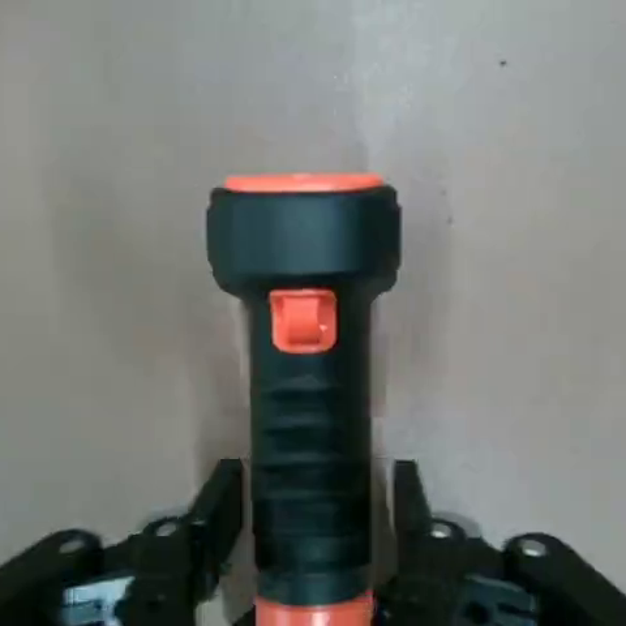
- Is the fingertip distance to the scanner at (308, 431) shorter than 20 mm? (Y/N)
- N
